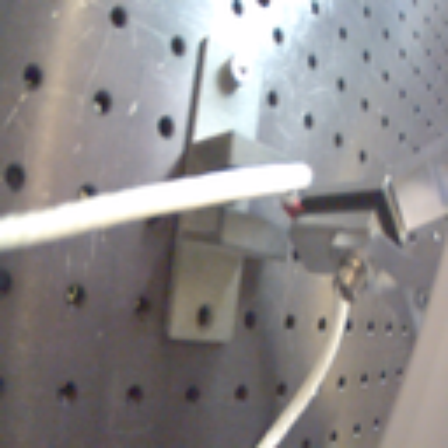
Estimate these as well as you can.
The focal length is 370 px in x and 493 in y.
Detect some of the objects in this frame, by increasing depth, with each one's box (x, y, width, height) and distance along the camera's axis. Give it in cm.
gray metal bracket: [168, 42, 119, 301]; 11.4 cm
gray metal connector block: [168, 133, 119, 210]; 11.4 cm
metal screw: [228, 56, 24, 32]; 13.8 cm

